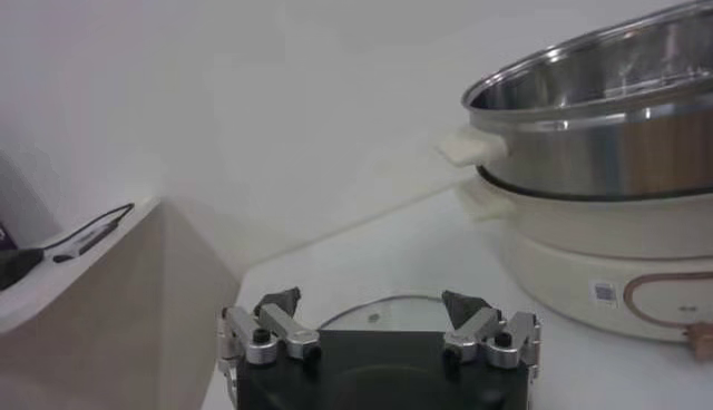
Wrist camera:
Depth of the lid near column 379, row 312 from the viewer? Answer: Measured from the camera, the lid near column 379, row 312 is 45.8 cm away.
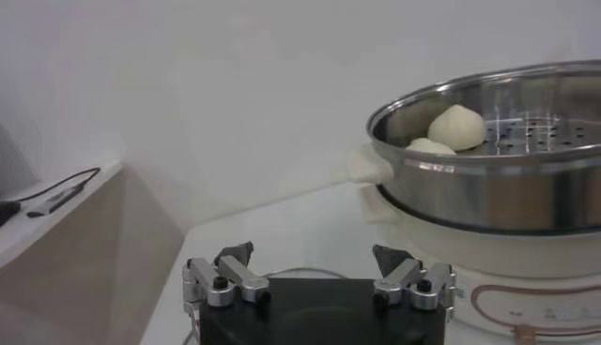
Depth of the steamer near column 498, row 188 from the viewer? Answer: Measured from the camera, the steamer near column 498, row 188 is 24.3 cm away.
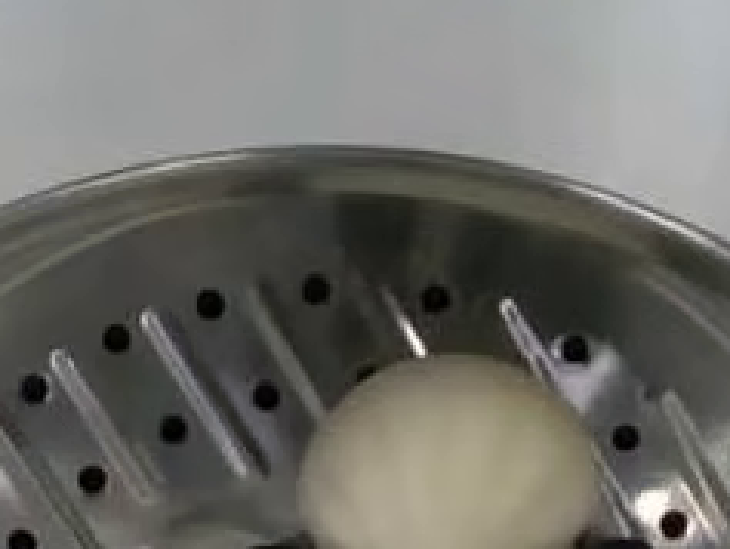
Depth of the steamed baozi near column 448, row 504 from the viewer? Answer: Measured from the camera, the steamed baozi near column 448, row 504 is 21.3 cm away.
